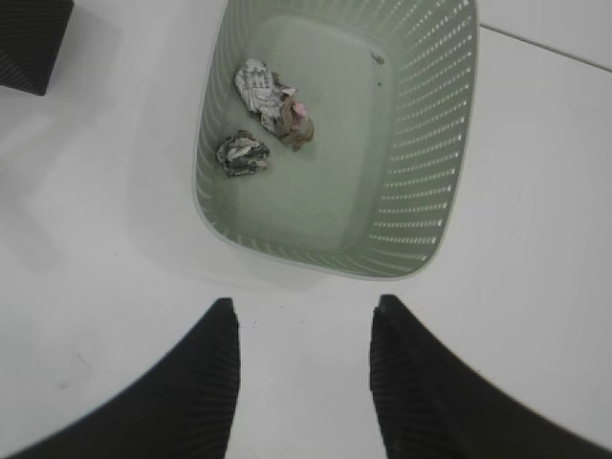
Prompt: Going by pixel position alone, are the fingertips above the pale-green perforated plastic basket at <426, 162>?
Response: No.

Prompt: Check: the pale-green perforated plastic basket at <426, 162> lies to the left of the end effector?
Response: No

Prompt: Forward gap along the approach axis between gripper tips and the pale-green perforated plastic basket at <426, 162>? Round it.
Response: 0.21m from the fingertips.

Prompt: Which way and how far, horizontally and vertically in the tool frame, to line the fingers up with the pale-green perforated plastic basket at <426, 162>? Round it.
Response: Move 0.09m right and 0.03m down.

